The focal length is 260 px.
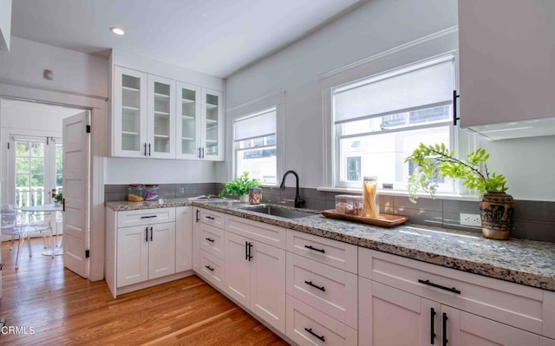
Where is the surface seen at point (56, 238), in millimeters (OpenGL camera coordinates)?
(-3875, -1142, -4582)

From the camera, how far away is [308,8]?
2199mm

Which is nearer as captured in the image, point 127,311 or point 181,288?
point 127,311

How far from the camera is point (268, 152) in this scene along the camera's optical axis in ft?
10.6

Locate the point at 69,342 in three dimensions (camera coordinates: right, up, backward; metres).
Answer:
(-1.53, -1.25, -1.93)

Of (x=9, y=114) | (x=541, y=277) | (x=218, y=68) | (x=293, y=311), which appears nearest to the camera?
(x=541, y=277)

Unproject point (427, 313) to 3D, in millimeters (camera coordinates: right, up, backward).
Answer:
(666, -622, -1155)

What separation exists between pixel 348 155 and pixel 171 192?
100.0 inches

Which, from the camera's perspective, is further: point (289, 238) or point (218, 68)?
point (218, 68)

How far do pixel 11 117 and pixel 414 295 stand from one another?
22.0 feet

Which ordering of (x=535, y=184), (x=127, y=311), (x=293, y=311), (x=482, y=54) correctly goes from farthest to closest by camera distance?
(x=127, y=311) > (x=293, y=311) > (x=535, y=184) > (x=482, y=54)

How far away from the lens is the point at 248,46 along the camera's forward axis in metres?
2.87

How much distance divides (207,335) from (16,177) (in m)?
5.22

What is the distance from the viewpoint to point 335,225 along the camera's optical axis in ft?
5.67

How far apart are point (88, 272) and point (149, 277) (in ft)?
2.86

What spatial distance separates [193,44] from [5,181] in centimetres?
463

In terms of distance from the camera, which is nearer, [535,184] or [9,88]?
[535,184]

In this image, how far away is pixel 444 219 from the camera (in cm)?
168

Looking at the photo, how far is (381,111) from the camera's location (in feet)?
6.74

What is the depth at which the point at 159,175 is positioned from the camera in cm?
359

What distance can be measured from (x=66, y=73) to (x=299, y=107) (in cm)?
265

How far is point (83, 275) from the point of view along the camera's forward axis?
3100 mm

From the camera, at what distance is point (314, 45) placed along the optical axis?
255 cm
